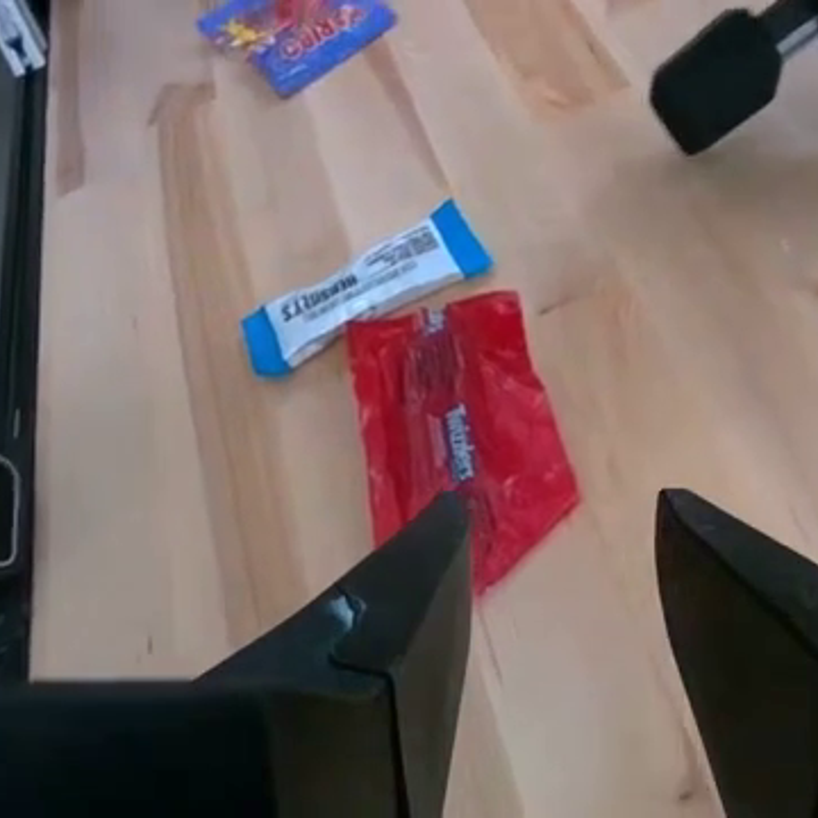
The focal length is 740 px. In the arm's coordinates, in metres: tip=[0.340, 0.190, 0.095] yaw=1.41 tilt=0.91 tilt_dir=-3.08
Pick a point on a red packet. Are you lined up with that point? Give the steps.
Red packet: pixel (460, 444)
Spot straight below the gripper: (663, 663)
Gap right in the image ≈ -0.055 m
Gap up in the image ≈ 0.067 m
Image right, in the arm's axes = (cos(yaw), sin(yaw)) = (cos(1.41), sin(1.41)) = (0.160, 0.987)
Image up, in the arm's axes = (-sin(yaw), cos(yaw)) = (-0.987, 0.160)
Move = gap right × image right + gap up × image up = -0.055 × (0.160, 0.987) + 0.067 × (-0.987, 0.160) = (-0.075, -0.044) m
New position = tip + move = (0.340, 0.190) + (-0.075, -0.044) = (0.265, 0.146) m
Distance to move = √((-0.075)² + (-0.044)²) = 0.087 m
Lined up (within 0.02 m)? 0.087 ≥ 0.02, so no
